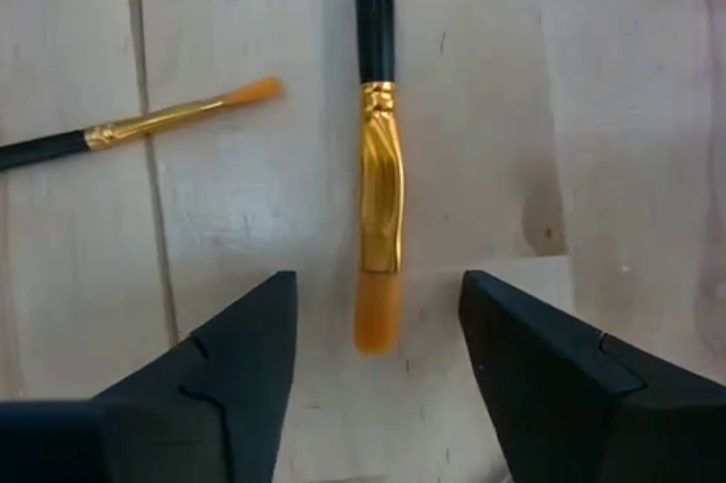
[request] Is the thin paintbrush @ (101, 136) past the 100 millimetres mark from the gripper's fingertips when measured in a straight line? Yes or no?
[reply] no
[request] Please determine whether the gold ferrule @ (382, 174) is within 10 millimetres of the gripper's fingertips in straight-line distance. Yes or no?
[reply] no
